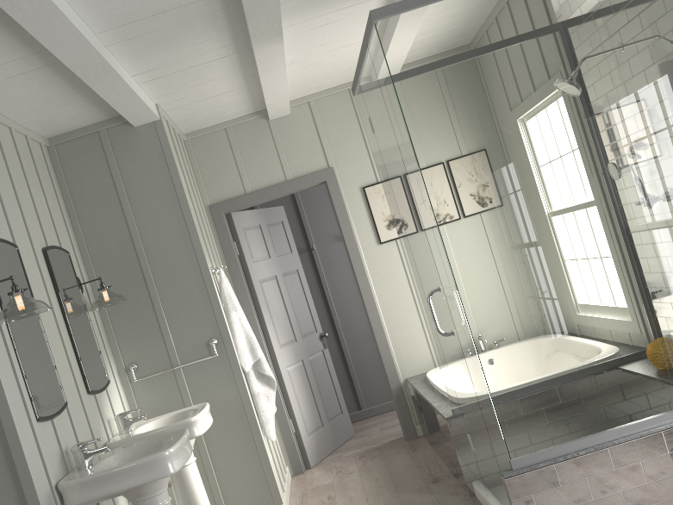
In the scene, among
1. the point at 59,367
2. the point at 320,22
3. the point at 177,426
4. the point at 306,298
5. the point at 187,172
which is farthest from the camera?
the point at 306,298

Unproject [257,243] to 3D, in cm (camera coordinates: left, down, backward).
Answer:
(64, -7, -613)

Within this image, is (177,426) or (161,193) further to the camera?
(161,193)

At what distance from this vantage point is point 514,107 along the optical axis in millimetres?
3084

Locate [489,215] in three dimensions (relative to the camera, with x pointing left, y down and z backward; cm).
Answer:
(-61, -15, -306)

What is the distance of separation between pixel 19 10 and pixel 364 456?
4116mm

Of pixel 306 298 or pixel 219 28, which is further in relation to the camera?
pixel 306 298

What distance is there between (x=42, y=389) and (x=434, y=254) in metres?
1.89

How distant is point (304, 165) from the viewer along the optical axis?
5934 mm

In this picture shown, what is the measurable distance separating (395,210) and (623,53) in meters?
1.36

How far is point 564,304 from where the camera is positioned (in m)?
3.06

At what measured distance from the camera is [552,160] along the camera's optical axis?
3081 mm

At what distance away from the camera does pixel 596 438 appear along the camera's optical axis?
3.03 m

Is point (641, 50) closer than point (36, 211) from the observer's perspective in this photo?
Yes

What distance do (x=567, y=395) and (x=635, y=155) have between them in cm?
99

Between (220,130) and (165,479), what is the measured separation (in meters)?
3.18

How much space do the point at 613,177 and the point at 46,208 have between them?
122 inches

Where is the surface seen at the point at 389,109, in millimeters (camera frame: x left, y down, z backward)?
(-224, -614, -3325)

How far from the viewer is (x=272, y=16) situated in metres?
3.73

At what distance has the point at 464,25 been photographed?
3.09m

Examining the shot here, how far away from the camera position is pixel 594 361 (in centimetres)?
306

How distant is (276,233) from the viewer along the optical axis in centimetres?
643

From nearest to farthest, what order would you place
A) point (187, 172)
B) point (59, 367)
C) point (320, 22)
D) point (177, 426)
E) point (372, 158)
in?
point (59, 367)
point (177, 426)
point (320, 22)
point (187, 172)
point (372, 158)
